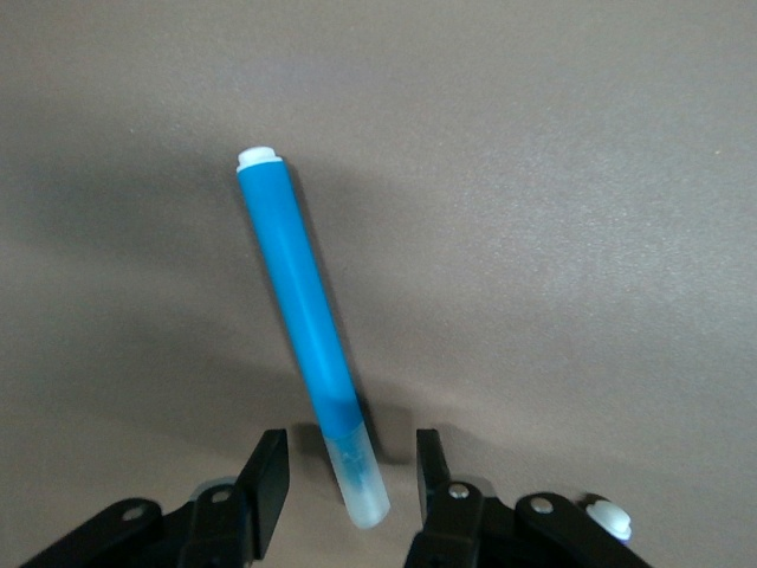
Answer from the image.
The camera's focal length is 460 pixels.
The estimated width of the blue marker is 15 millimetres.
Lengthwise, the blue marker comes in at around 132 millimetres.
